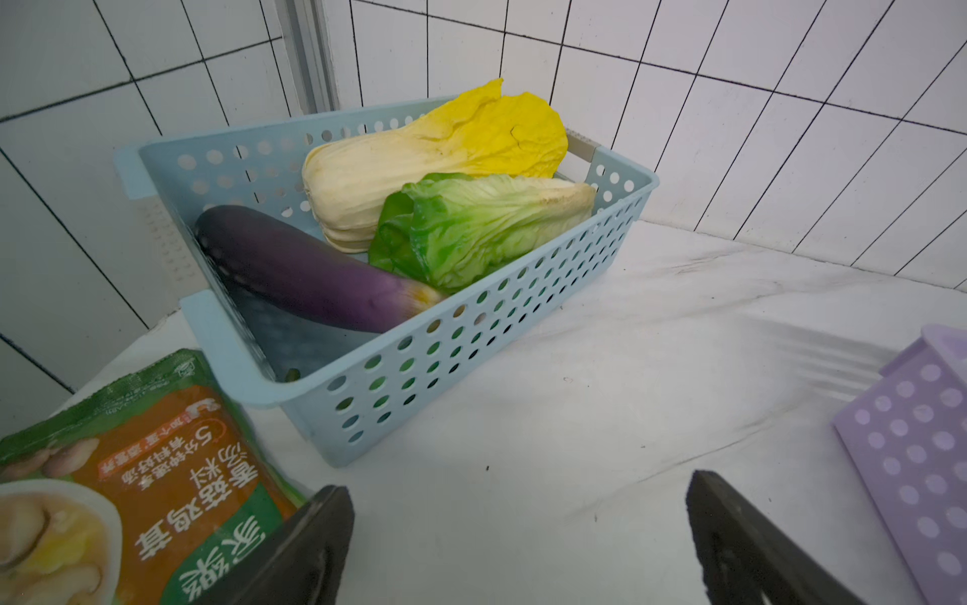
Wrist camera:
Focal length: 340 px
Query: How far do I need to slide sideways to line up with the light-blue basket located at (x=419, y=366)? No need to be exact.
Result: With respect to the gripper tips, the lateral displacement of the light-blue basket located at (x=419, y=366) is 37 millimetres left.
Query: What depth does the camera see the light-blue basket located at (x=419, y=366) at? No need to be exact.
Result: From the viewpoint of this photo, the light-blue basket located at (x=419, y=366) is 158 millimetres away.
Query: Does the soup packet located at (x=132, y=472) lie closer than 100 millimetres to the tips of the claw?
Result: no
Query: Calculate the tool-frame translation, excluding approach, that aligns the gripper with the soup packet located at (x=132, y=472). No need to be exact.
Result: The in-plane displacement from the gripper axis to the soup packet located at (x=132, y=472) amounts to 154 millimetres left and 35 millimetres down.
